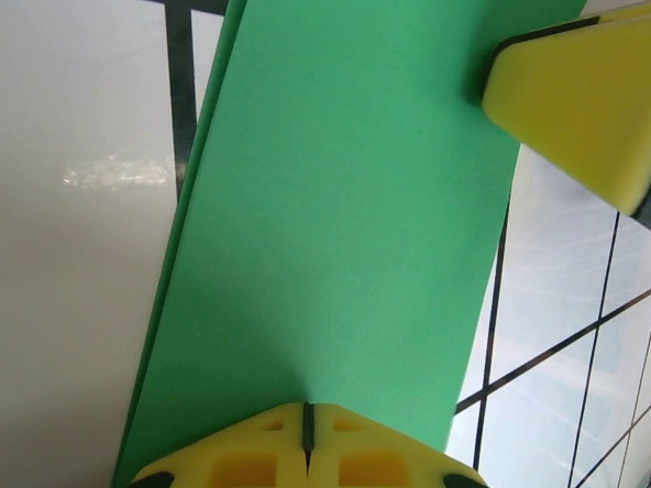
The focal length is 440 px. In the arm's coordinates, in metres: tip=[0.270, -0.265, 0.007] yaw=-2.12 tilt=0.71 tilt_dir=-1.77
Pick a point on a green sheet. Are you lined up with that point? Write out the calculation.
Green sheet: at (339, 222)
Going straight down, the gripper lands at: (302, 420)
Offset right in the image ~ 0.009 m
Offset up in the image ~ 0.043 m
Image right, in the arm's axes = (cos(yaw), sin(yaw)) = (cos(-2.12), sin(-2.12)) = (-0.522, -0.853)
Image up, in the arm's axes = (-sin(yaw), cos(yaw)) = (0.853, -0.522)
Move = offset right * image right + offset up * image up = 0.009 * (-0.522, -0.853) + 0.043 * (0.853, -0.522) = (0.032, -0.030) m
Goal = tip + move = (0.270, -0.265) + (0.032, -0.030) = (0.302, -0.295) m
Length of the move = sqrt(0.032**2 + (-0.030)**2) = 0.044 m
Lined up (within 0.02 m)? 0.044 >= 0.02, so no
